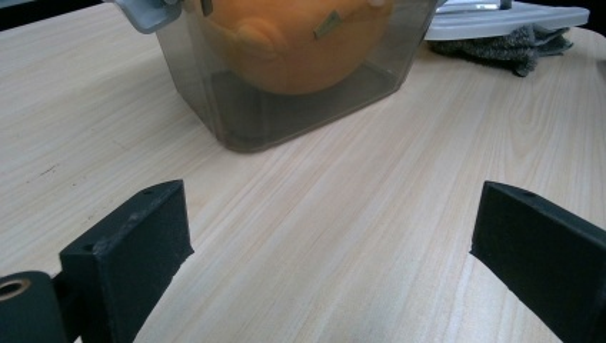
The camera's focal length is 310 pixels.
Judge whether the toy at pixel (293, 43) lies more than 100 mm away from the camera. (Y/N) Y
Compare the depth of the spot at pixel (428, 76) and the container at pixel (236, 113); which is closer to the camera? Checking the spot at pixel (428, 76) against the container at pixel (236, 113), the one with less depth is the container at pixel (236, 113).
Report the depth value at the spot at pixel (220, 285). The spot at pixel (220, 285) lies at roughly 168 mm from the camera.
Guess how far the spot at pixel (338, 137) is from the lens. Along the camera's viewing axis, the spot at pixel (338, 137) is 255 mm out.
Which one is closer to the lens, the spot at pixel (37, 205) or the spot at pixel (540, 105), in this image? Of the two, the spot at pixel (37, 205) and the spot at pixel (540, 105), the one nearest the camera is the spot at pixel (37, 205).
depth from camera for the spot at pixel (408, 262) From the viewpoint of this photo, the spot at pixel (408, 262) is 182 mm away.
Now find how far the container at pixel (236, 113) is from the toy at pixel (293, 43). The estimated distance from the container at pixel (236, 113) to the toy at pixel (293, 43) is 58 mm.
